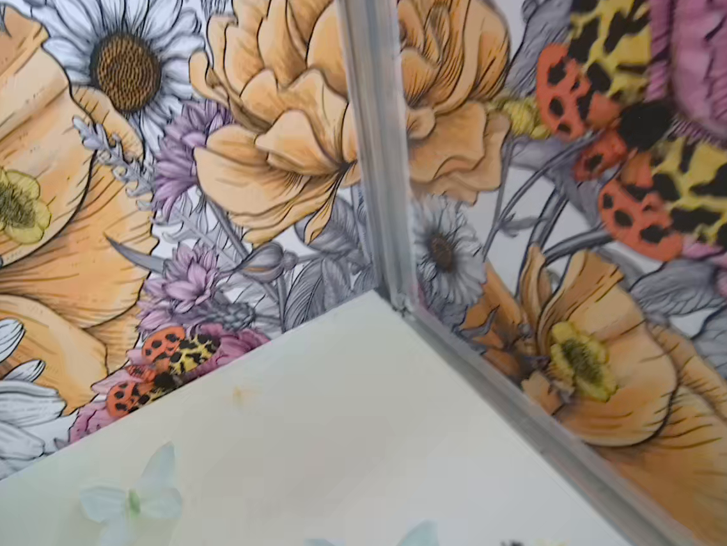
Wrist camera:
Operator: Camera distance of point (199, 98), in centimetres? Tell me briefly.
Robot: The camera's distance to point (199, 98) comes out to 37.9 centimetres.
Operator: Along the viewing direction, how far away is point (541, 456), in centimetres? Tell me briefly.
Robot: The photo places point (541, 456) at a depth of 37.0 centimetres.
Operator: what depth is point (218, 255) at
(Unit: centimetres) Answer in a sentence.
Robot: Seen from the camera, point (218, 255) lies at a depth of 45.2 centimetres.
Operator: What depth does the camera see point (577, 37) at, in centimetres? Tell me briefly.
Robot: Measured from the camera, point (577, 37) is 28.9 centimetres away.
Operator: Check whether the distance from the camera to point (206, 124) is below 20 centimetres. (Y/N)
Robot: N
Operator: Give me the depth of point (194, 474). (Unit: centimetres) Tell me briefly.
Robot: Point (194, 474) sits 38.1 centimetres from the camera.
